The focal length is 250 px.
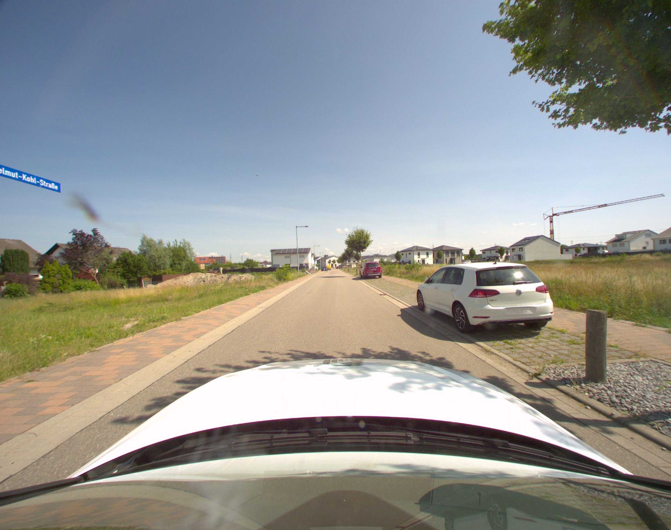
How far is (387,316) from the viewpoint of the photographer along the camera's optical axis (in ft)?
24.1

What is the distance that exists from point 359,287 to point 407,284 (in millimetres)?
3165

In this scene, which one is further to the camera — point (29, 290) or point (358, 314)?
point (29, 290)

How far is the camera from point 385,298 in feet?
36.5

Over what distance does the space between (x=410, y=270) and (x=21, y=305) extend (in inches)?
1323

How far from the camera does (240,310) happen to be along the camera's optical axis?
8.48 m

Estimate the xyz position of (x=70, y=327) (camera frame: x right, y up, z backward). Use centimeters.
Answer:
(-616, -144, -572)

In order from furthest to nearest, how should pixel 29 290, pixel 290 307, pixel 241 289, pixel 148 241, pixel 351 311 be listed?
pixel 148 241 > pixel 29 290 > pixel 241 289 > pixel 290 307 > pixel 351 311

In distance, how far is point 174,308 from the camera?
8966 mm

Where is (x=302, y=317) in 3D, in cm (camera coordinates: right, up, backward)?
(-109, -155, -724)

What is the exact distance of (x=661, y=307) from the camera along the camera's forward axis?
18.0ft

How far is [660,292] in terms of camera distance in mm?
5763

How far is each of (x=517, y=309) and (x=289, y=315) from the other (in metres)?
5.70

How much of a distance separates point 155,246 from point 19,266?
1746 cm

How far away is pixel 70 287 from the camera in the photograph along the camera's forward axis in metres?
30.4

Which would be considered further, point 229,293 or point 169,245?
point 169,245

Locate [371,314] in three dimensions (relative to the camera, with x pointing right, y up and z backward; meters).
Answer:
(0.93, -1.54, -7.61)

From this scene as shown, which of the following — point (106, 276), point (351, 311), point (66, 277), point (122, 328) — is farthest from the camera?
point (106, 276)

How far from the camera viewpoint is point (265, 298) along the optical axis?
1157 centimetres

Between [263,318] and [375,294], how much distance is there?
22.3ft

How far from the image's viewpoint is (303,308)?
884cm

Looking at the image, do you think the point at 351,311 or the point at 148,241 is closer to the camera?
the point at 351,311

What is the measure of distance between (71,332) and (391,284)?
1514 cm
